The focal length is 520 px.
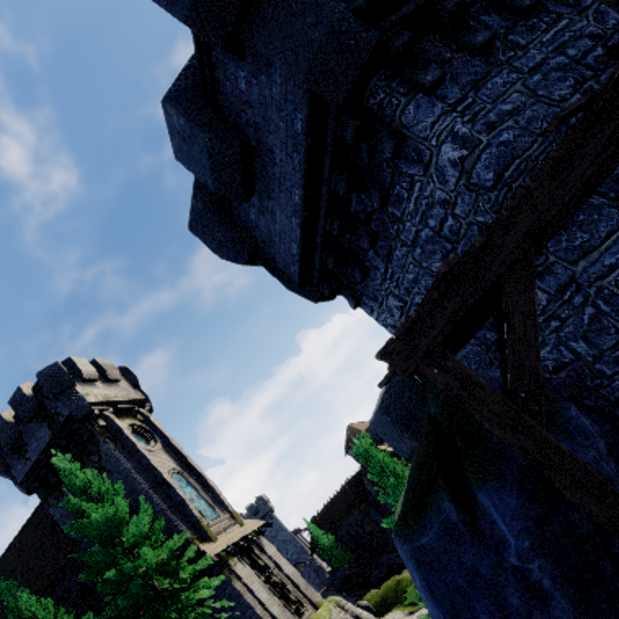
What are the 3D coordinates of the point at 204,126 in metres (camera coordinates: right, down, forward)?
(-1.81, -3.00, 9.30)

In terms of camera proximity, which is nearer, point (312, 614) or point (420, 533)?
point (420, 533)

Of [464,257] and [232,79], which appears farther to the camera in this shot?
[232,79]

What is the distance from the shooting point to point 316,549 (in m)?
64.3

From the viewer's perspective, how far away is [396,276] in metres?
9.50

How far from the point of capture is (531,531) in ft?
18.8

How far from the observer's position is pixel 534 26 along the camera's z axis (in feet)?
25.8

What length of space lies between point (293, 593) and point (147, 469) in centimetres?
1052

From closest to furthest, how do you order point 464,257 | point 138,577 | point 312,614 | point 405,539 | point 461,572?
point 464,257
point 461,572
point 405,539
point 138,577
point 312,614

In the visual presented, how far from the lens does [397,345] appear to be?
5.08 meters

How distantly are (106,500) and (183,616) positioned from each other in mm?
6281

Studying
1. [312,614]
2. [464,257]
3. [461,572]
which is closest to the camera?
[464,257]

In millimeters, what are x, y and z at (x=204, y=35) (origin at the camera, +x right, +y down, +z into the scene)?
(-1443, -3600, 7563)

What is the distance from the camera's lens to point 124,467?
27047mm

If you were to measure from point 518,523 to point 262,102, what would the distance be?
6.79 m

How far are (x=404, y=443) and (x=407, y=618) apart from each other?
29.1 metres

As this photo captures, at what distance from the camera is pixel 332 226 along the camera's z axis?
9326 mm

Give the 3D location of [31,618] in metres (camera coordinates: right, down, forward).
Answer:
(-12.22, 13.59, 20.48)

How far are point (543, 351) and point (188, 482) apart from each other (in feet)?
85.9

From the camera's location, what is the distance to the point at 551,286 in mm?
7069

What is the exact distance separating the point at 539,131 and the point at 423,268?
8.42 ft

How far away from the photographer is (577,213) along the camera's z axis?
633cm

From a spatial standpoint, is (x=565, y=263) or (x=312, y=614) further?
(x=312, y=614)
